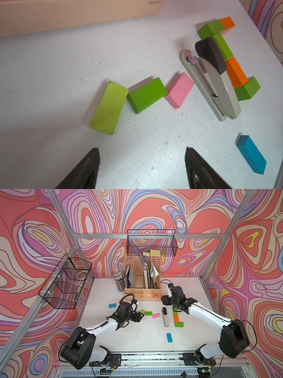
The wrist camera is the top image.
Operator: 0.073 meters wide hole, the blue block at [251, 154] pass or not
A. No
B. Yes
Robot: B. Yes
Operator: Along the viewing direction, how far away is the blue block at [251, 154]?
A. 0.463 meters
B. 0.224 meters
C. 0.953 meters
D. 1.964 meters
Robot: B. 0.224 meters
